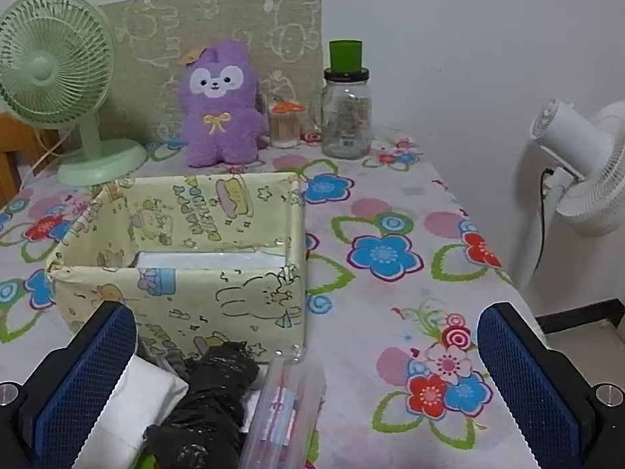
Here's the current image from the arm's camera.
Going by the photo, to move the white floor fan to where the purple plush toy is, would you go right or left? left
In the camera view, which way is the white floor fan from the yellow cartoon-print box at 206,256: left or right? right
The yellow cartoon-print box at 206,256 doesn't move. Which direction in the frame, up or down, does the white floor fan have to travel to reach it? down
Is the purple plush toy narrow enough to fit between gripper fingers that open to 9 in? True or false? true
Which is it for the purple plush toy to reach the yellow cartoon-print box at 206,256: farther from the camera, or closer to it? closer
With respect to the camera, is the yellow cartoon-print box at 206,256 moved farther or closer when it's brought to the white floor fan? farther
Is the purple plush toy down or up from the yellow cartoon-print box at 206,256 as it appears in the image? up
